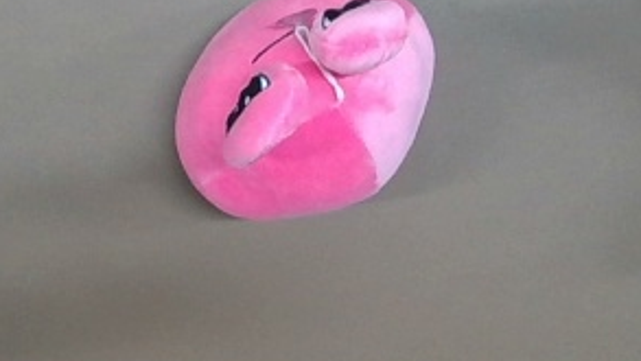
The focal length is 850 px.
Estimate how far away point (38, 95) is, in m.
0.659
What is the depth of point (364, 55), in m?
0.469
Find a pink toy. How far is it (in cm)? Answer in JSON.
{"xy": [302, 99], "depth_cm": 48.1}
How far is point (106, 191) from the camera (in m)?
0.673
